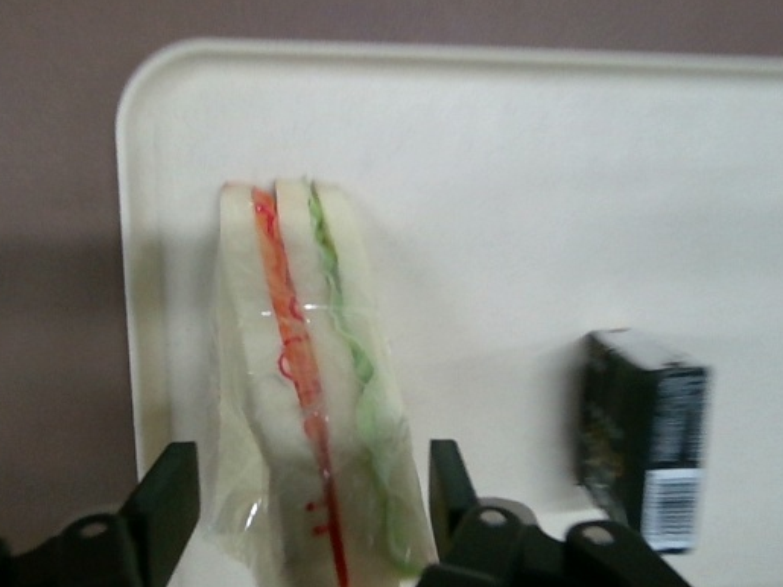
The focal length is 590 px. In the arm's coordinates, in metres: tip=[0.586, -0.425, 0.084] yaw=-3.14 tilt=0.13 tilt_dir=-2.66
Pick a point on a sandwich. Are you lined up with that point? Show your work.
Sandwich: at (309, 396)
Where the gripper would land: (350, 445)
Gap right in the image ~ -0.011 m
Gap up in the image ~ 0.012 m
Image right, in the arm's axes = (cos(yaw), sin(yaw)) = (cos(-3.14), sin(-3.14)) = (-1.000, -0.002)
Image up, in the arm's axes = (-sin(yaw), cos(yaw)) = (0.002, -1.000)
Move = gap right * image right + gap up * image up = -0.011 * (-1.000, -0.002) + 0.012 * (0.002, -1.000) = (0.011, -0.012) m
Goal = tip + move = (0.586, -0.425) + (0.011, -0.012) = (0.597, -0.437) m
Length of the move = sqrt(0.011**2 + (-0.012)**2) = 0.016 m
Lined up (within 0.02 m)? 0.016 < 0.02, so yes
